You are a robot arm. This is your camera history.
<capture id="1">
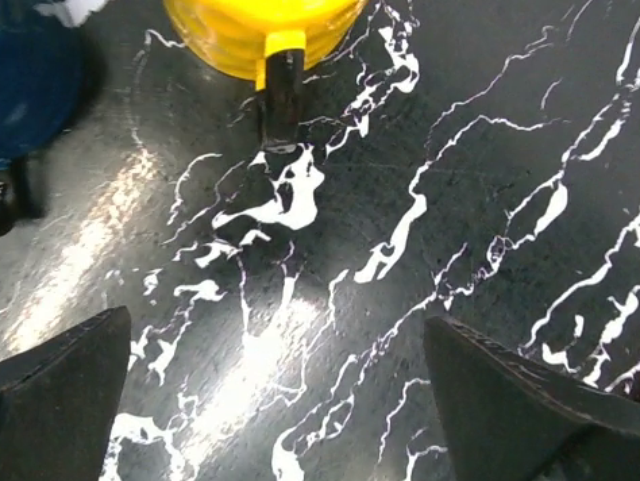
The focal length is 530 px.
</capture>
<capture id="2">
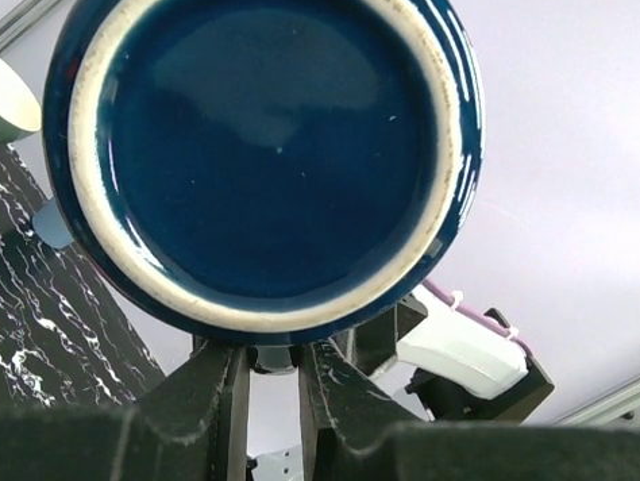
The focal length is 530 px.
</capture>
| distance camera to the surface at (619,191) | 0.798 meters. |
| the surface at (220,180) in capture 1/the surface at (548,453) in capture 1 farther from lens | The surface at (220,180) in capture 1. |
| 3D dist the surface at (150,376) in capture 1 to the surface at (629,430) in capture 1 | 0.220 meters. |
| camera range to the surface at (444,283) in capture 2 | 0.834 meters. |
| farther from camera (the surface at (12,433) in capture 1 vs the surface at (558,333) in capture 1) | The surface at (558,333) in capture 1. |
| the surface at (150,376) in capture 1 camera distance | 0.249 meters. |
